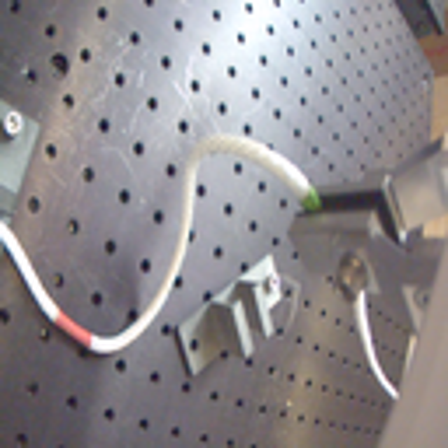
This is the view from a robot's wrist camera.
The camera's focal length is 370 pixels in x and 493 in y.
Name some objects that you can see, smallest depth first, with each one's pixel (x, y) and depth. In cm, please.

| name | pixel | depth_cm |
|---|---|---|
| gray metal bracket | [19, 134] | 17.3 |
| gray metal bracket | [229, 323] | 23.7 |

